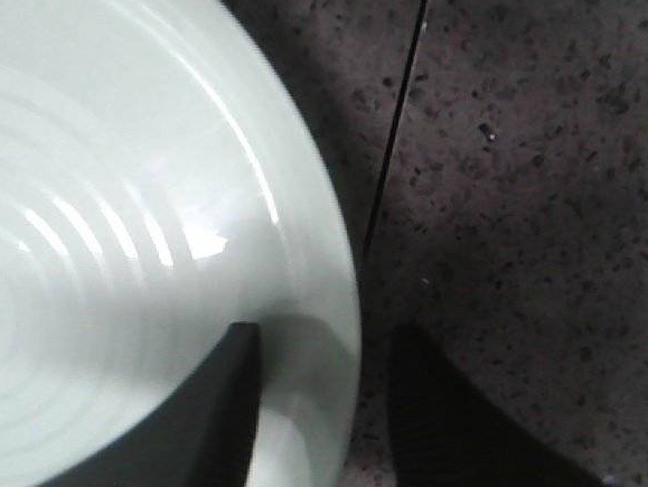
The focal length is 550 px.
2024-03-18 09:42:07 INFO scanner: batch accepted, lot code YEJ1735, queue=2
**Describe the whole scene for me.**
A glossy, whitish round object with concentric rings fills much of the left side, resting on a dark, speckled surface. A thin dark line runs down the surface from the top. Two blurry dark gripper tips reach in from the bottom, one over the round object and one just beyond its rim.

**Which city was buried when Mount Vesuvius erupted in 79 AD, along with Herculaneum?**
Pompeii was buried in that eruption.

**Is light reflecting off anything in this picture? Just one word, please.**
Yes

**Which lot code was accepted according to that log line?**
Lot code YEJ1735

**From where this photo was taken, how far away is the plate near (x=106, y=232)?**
Approx. 11.5 centimetres.

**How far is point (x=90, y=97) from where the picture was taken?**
Approx. 10.6 centimetres.

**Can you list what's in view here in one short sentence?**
A pale round plate-like object with ridged rings, a dark speckled surface with a thin line across it, and two dark gripper tips.

